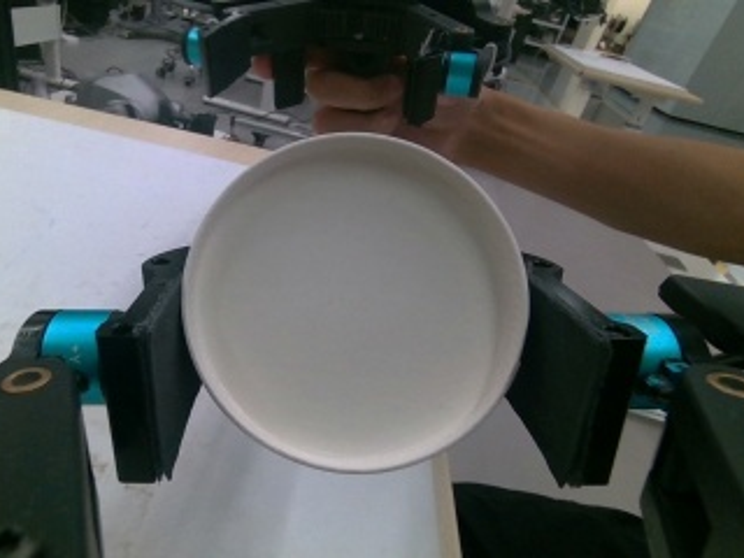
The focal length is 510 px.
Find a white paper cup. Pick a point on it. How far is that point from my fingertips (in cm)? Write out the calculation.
Where the fingertips would meet: at (343, 312), depth ≈ 11.4 cm
White paper cup: at (356, 298), depth ≈ 8.8 cm
Ahead = object depth − fingertip depth = 8.8 − 11.4 = -2.6 cm
Right of the fingertips ≈ 0.0 cm
Down from the fingertips ≈ -0.4 cm
Straight-line distance = √(ahead² + right² + down²) = √((-2.6)² + 0.0² + (-0.4)²) = 2.6 cm
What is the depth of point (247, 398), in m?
0.084
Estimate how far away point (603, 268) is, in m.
1.953
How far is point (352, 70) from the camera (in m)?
0.255
